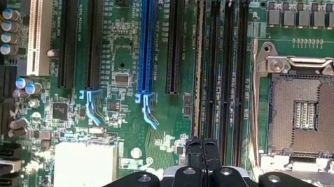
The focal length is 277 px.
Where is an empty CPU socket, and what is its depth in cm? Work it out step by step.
Position in the image: (306, 111)
Edges: (303, 155), (307, 75)
Size in the image = sqrt((307 - 303)^2 + (155 - 75)^2) = 80 px
Real size ≈ 5.7 cm
Depth = focal length * real size / size in the image = 277 * 5.7 / 80 = 19.7 cm
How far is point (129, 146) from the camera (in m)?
0.208
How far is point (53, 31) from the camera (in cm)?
21.3
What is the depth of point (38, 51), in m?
0.199
